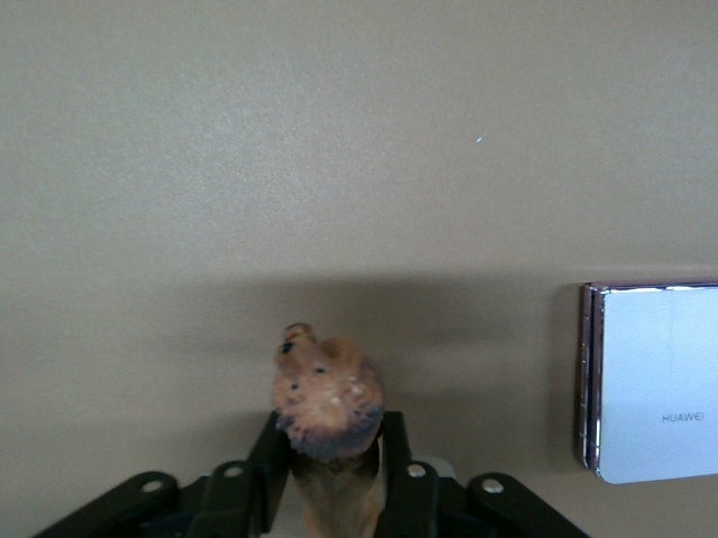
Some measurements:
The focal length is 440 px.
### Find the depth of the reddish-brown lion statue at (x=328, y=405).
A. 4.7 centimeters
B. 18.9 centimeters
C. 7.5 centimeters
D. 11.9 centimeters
D

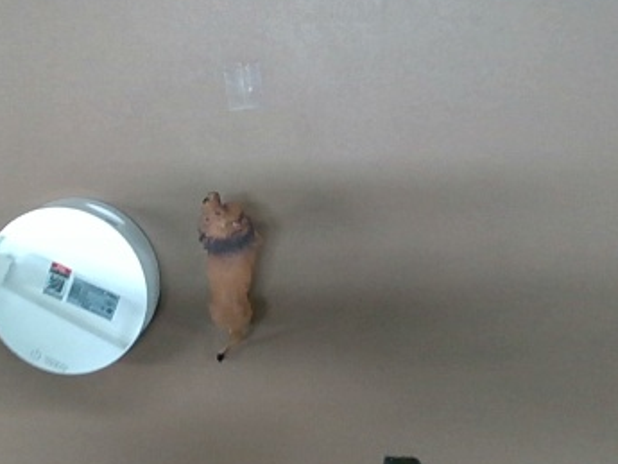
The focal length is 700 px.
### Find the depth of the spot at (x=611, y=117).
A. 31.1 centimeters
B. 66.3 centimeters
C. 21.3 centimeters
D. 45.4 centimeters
D

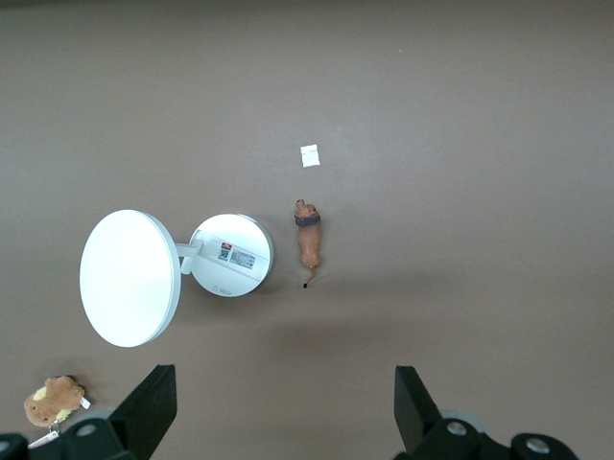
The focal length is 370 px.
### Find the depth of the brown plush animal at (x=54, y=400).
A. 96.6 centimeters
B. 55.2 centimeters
B

